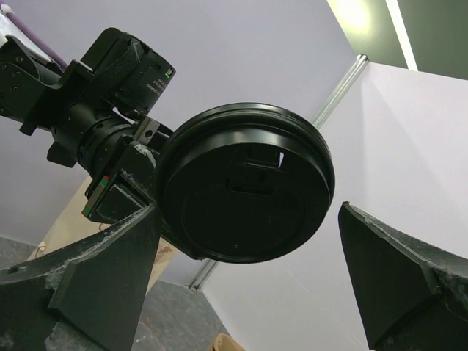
Input: Looking at the image, how far left or right of the fingertips is the black lid at (243, 185) (cm)?
Output: Left 0.2 cm
